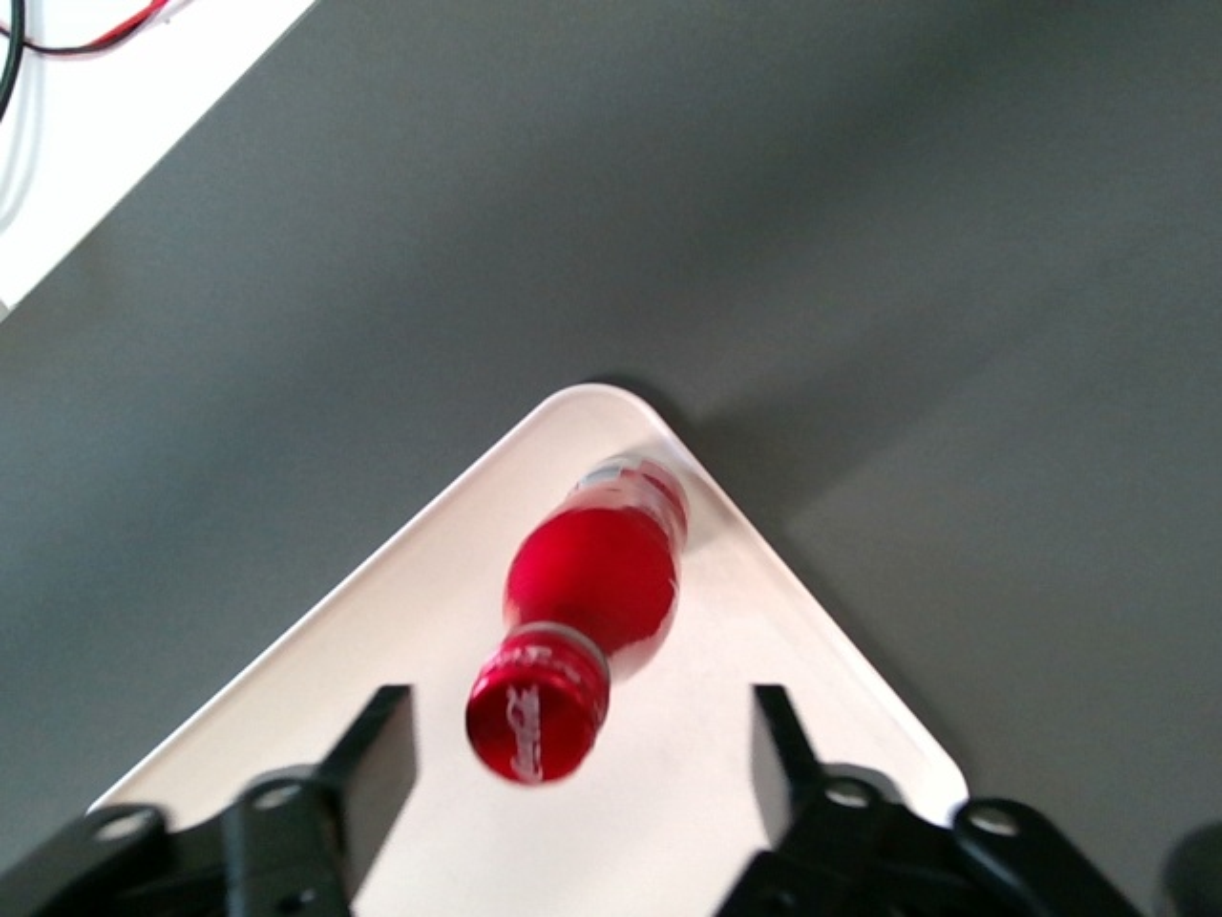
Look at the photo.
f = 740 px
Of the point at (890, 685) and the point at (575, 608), the point at (890, 685) is lower.
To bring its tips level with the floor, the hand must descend 167 millimeters.
